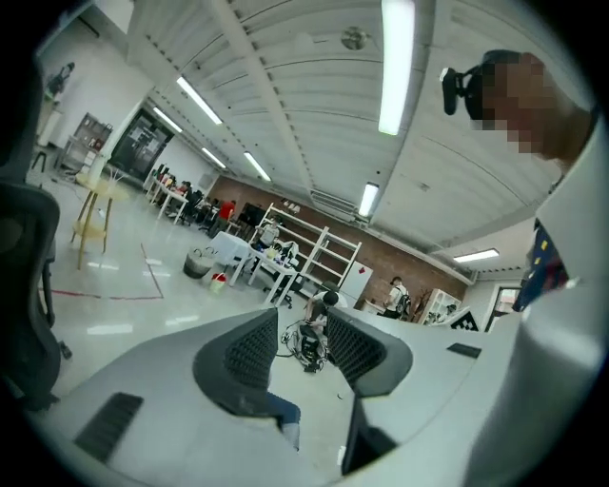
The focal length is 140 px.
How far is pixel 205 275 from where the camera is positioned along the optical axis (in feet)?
6.819

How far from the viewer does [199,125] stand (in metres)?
3.153

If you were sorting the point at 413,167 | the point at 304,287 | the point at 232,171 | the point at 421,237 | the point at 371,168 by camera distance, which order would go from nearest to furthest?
the point at 413,167 < the point at 371,168 < the point at 421,237 < the point at 304,287 < the point at 232,171

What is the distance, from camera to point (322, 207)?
181.93 inches

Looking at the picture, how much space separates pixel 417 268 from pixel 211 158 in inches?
313.03

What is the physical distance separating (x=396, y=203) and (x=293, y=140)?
8.241ft

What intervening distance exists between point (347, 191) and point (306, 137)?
170.5 cm

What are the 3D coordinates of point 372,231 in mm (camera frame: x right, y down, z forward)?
(2076, -258, 4036)

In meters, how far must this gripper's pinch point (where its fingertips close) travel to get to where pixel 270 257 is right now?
2.206

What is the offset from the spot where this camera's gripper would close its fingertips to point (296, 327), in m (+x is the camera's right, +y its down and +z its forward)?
(-0.112, 1.354, 1.986)

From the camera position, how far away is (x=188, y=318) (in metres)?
1.115

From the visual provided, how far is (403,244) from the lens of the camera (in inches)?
143.32

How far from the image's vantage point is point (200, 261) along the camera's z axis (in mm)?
1723

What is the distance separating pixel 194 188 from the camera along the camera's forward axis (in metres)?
4.626

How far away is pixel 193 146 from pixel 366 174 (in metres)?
5.925

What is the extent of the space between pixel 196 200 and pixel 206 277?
3257 mm

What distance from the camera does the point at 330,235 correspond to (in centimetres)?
394.8

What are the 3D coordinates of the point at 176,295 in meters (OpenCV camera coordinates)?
(-1.434, 0.628, 1.260)

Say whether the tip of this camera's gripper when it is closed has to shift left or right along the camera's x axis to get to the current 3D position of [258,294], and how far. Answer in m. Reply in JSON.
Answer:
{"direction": "left", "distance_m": 0.867}

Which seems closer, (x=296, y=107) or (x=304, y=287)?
(x=296, y=107)

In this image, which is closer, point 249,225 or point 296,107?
point 296,107

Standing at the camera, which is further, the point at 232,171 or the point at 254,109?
the point at 232,171

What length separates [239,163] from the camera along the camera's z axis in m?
4.842

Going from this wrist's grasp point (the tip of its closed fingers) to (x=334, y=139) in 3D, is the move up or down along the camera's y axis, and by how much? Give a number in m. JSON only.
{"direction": "up", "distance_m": 1.738}

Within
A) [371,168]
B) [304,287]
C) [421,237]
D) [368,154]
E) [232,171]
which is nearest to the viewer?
[368,154]

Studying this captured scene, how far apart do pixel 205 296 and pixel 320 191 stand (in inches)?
149.84

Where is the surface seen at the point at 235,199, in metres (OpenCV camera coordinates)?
(-2.656, -1.619, 5.255)
